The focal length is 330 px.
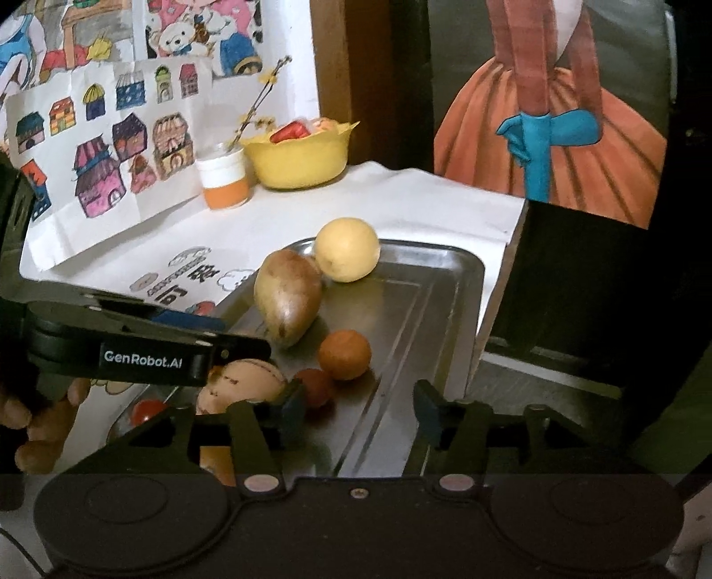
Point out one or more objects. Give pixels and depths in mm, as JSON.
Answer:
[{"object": "pale brownish fruit", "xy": [242, 382], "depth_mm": 148}]

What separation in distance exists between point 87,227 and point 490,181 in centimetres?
84.1

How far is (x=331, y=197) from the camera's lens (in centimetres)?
50.2

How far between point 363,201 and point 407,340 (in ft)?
1.03

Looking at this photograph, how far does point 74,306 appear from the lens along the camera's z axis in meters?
0.11

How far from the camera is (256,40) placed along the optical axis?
47.5 cm

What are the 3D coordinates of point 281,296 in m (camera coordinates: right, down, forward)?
(-0.054, -0.007, 0.225)

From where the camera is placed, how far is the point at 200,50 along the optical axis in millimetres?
392

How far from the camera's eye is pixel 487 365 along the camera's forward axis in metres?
1.01

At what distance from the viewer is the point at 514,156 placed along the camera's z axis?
2.219ft

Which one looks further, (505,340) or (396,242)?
(505,340)

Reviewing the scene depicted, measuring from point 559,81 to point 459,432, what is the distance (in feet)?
2.65

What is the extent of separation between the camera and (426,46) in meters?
0.60

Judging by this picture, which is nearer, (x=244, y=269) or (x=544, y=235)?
(x=244, y=269)

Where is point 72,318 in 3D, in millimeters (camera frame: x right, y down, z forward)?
(-111, 5, 93)

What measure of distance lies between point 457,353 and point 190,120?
1.774 ft

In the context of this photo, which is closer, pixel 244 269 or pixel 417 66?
pixel 244 269

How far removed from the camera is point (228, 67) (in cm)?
45.7
